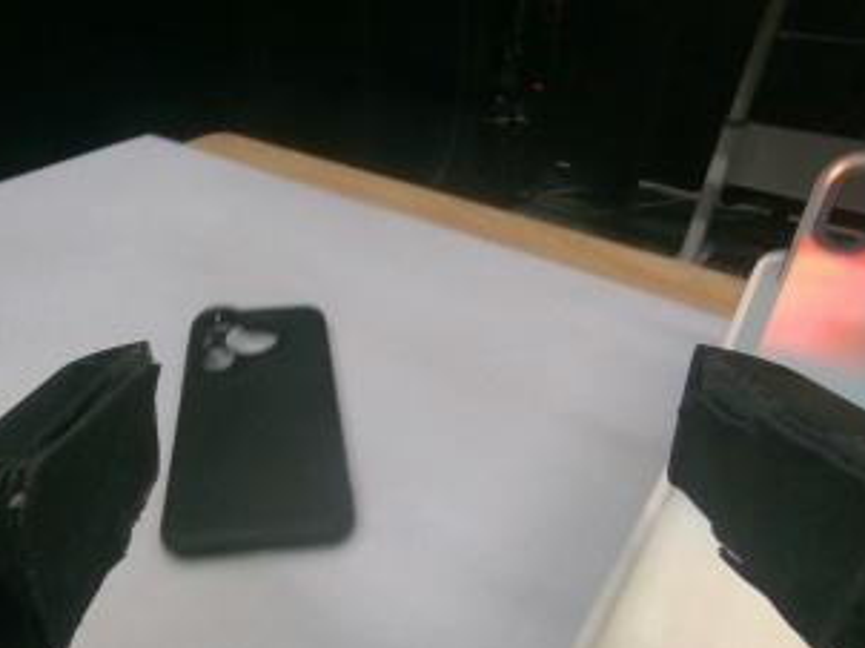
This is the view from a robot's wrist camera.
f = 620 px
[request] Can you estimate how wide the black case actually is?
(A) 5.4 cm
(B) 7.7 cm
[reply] B
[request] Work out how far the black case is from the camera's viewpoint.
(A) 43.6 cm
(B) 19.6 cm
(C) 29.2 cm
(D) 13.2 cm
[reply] C
